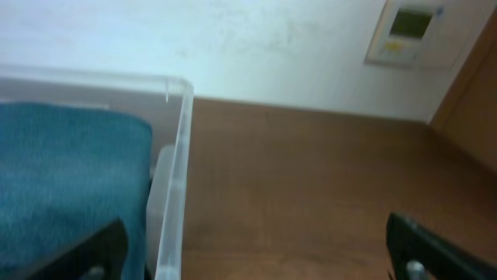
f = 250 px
The arm's lateral step to align the jaws with the jeans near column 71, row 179 is 13.3cm to the left.
The approach-axis offset between the TCP and the jeans is 8.6cm.
